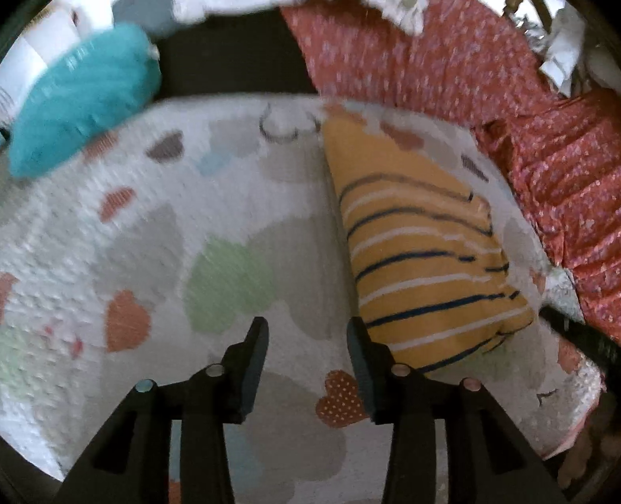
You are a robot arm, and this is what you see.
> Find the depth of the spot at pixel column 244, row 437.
Around 13.7cm
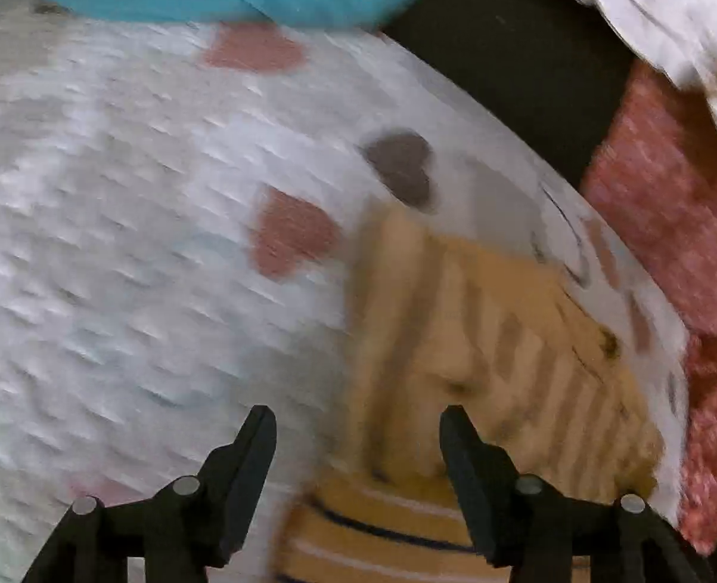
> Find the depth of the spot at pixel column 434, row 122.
Around 34.3cm
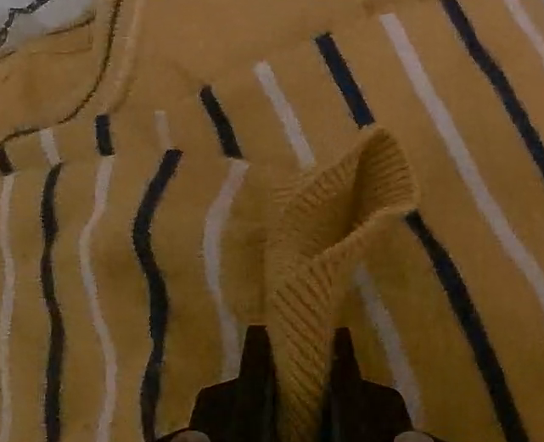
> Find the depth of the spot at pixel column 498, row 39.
Around 14.6cm
